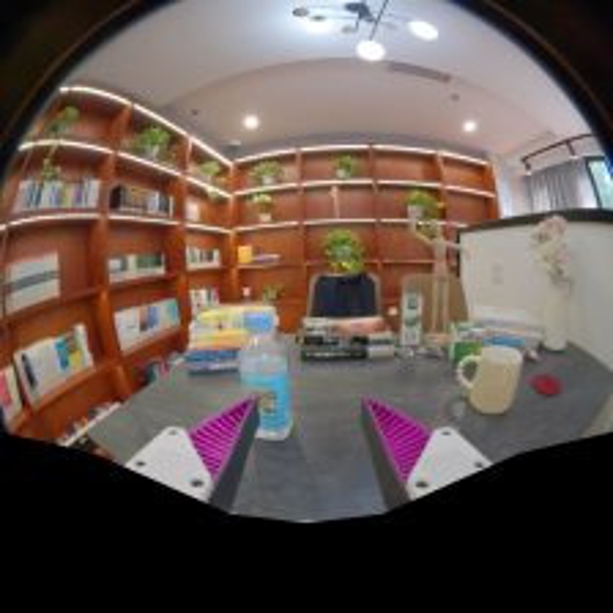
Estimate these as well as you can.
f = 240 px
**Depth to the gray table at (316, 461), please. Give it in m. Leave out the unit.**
0.24

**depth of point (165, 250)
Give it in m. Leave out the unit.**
1.77

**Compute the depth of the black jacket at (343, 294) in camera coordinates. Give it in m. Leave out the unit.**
1.19

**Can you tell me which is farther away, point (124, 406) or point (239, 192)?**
point (239, 192)

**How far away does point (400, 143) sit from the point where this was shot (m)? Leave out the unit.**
2.05

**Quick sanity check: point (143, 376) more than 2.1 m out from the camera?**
no

